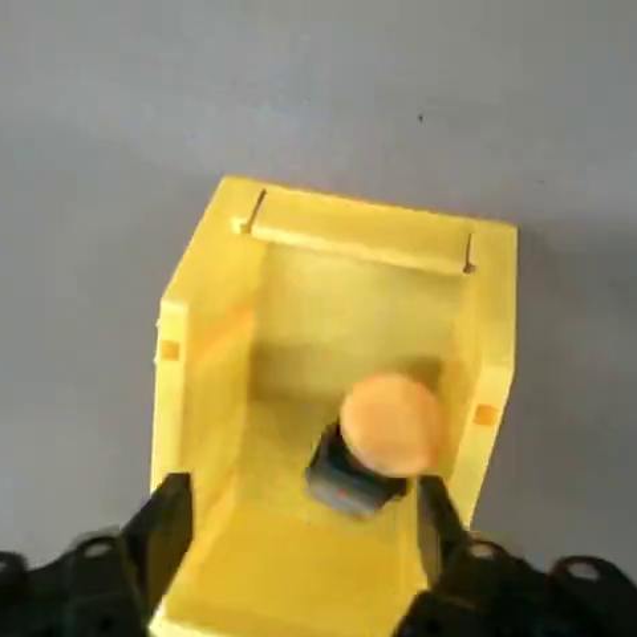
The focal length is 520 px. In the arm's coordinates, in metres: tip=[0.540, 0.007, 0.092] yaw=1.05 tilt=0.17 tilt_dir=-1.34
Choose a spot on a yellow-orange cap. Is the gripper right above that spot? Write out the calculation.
Yellow-orange cap: at (384, 431)
Going straight down, the gripper lands at: (342, 390)
Offset right in the picture ≈ 0.022 m
Offset up in the picture ≈ -0.001 m
Picture right, in the arm's axes = (cos(yaw), sin(yaw)) = (cos(1.05), sin(1.05)) = (0.498, 0.867)
Picture up, in the arm's axes = (-sin(yaw), cos(yaw)) = (-0.867, 0.498)
Move = offset right * picture right + offset up * picture up = 0.022 * (0.498, 0.867) + (-0.001) * (-0.867, 0.498) = (0.012, 0.019) m
Target = tip + move = (0.540, 0.007) + (0.012, 0.019) = (0.552, 0.026) m
Length of the move = sqrt(0.012^2 + 0.019^2) = 0.022 m
Lined up (within 0.02 m)? 0.022 >= 0.02, so no
